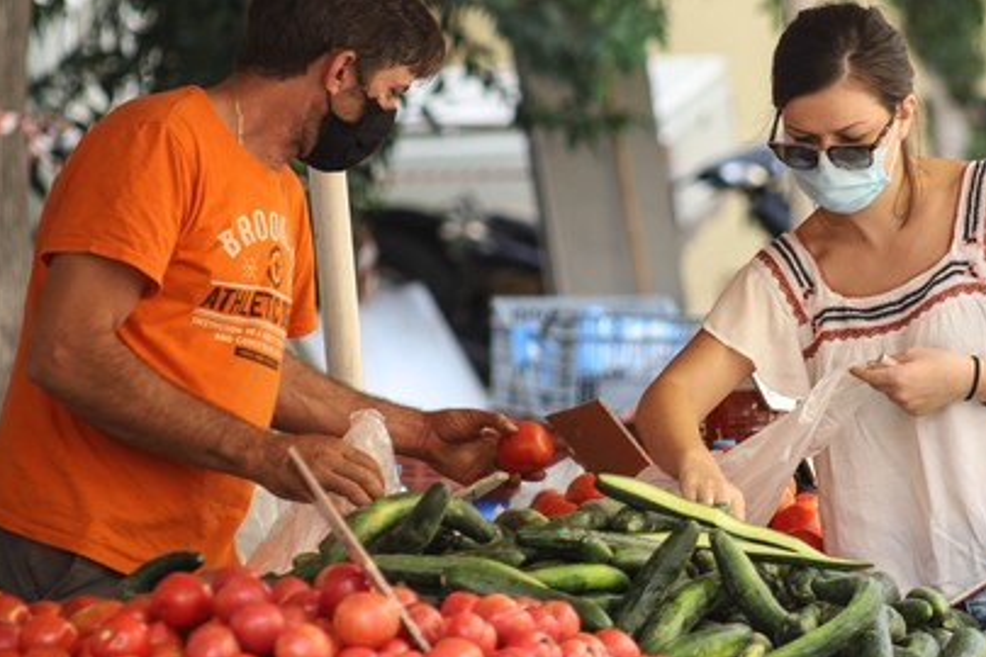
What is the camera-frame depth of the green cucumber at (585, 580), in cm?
709.3
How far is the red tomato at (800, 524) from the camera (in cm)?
886.5
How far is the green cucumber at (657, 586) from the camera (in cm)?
697.2
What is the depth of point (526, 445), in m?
8.408
